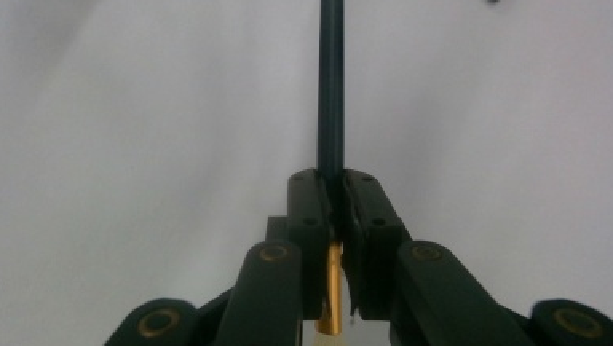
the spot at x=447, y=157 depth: 163 mm
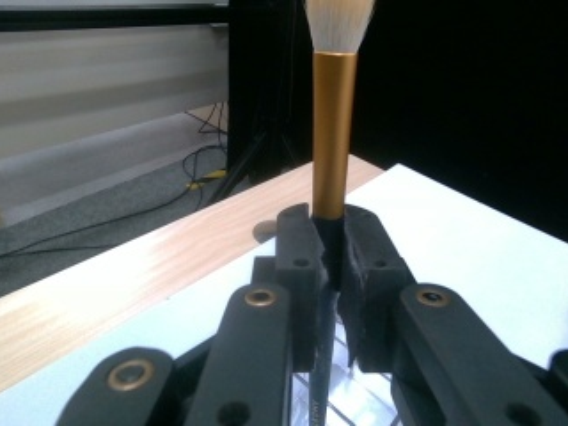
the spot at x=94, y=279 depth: 348 mm
